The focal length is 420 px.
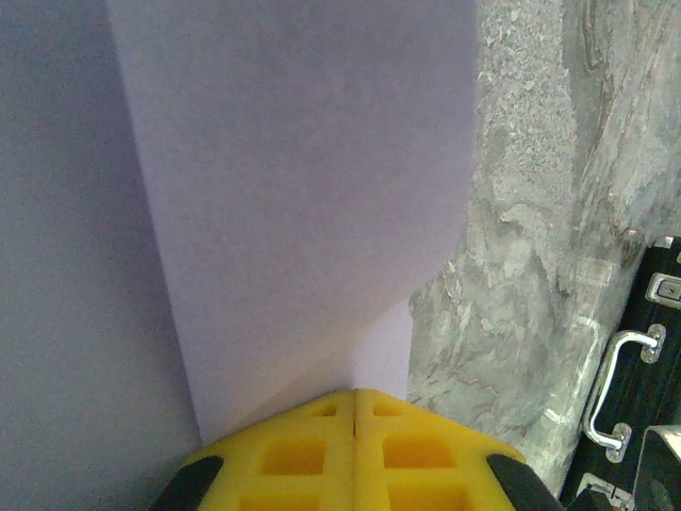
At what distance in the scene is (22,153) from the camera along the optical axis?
4.2 centimetres

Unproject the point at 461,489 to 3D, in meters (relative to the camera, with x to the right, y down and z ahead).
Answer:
(0.016, 0.032, 0.058)

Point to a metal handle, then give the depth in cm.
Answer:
(604, 386), 36.2 cm

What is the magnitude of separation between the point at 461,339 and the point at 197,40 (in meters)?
0.111

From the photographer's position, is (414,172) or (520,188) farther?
(520,188)

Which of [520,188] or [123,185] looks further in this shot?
[520,188]

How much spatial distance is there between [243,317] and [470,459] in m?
0.041

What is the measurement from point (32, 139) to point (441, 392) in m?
0.122

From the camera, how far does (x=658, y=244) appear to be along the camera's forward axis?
0.386 meters

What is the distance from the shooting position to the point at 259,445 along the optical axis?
6.7cm

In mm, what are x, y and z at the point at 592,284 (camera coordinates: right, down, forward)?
(155, 18, 260)

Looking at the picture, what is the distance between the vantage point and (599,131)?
18.6cm

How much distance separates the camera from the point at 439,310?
0.117 metres

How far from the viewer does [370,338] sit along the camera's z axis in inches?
3.69

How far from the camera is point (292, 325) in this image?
0.075 meters

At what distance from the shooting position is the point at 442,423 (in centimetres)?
7.3

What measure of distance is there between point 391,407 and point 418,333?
0.033 m

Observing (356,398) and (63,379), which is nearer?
(63,379)
